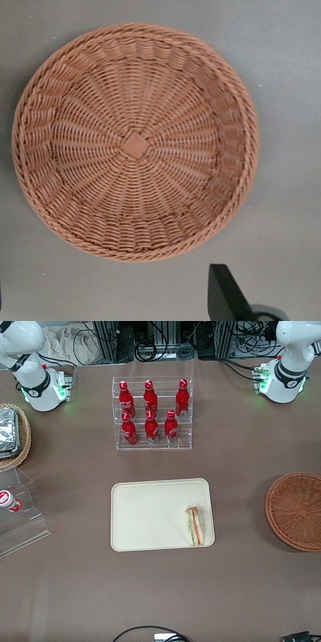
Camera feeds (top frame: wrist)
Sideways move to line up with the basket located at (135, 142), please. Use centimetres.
1.7 centimetres to the right.
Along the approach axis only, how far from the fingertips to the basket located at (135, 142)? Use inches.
Roughly 11.9 inches.
